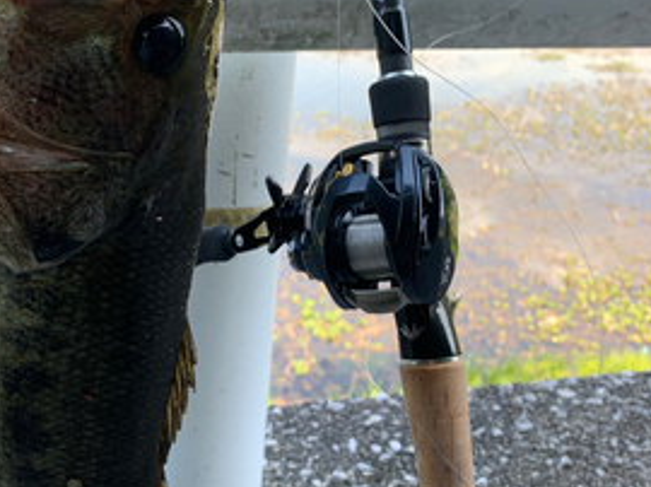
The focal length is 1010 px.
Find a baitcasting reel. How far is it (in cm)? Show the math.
Location: (360, 227)
Edge pixels: (203, 232), (456, 225)
Size in pixels = √((456 - 203)² + (232 - 225)²) = 253 px
True size ≈ 10.8 cm
Depth = focal length × true size / size in pixels = 1010 × 10.8 / 253 = 43.1 cm
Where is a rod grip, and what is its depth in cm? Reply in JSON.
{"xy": [447, 483], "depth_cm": 54.7}
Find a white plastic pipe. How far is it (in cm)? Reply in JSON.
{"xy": [232, 319], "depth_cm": 80.0}
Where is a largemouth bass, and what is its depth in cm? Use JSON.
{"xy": [61, 278], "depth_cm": 42.3}
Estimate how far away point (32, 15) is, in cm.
38.5
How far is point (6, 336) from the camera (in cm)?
42.9
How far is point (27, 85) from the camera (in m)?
0.396
